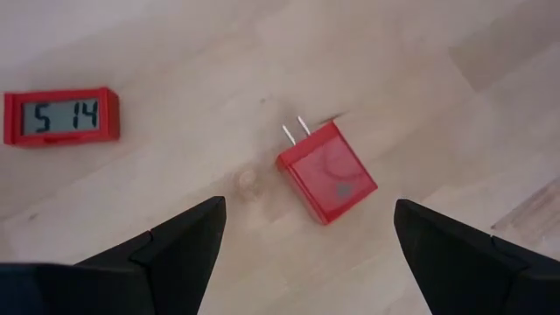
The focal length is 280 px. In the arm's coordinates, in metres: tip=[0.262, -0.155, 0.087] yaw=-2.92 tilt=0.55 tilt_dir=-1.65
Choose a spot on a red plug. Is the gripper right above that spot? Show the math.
Red plug: at (326, 171)
Where the gripper would land: (273, 209)
Offset right in the image: about 0.031 m
Offset up in the image: about 0.025 m
Image right, in the arm's axes = (cos(yaw), sin(yaw)) = (cos(-2.92), sin(-2.92)) = (-0.976, -0.220)
Image up, in the arm's axes = (-sin(yaw), cos(yaw)) = (0.220, -0.976)
Move = offset right * image right + offset up * image up = 0.031 * (-0.976, -0.220) + 0.025 * (0.220, -0.976) = (-0.025, -0.031) m
Goal = tip + move = (0.262, -0.155) + (-0.025, -0.031) = (0.237, -0.186) m
Length of the move = sqrt((-0.025)^2 + (-0.031)^2) = 0.040 m
Lined up (within 0.02 m)? 0.040 >= 0.02, so no
